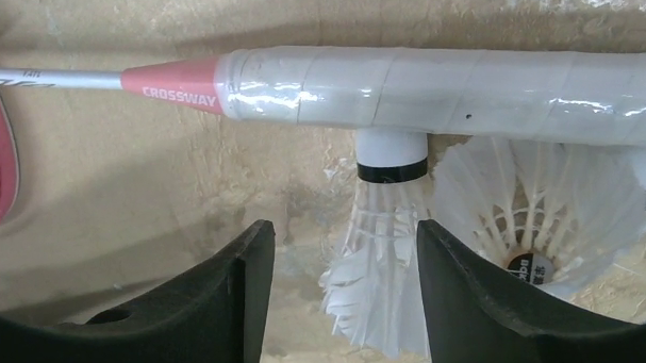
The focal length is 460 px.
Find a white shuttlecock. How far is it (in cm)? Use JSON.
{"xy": [540, 202], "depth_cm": 17.1}
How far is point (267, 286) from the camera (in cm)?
13.8
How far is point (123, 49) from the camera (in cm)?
19.1
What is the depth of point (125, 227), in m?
0.26
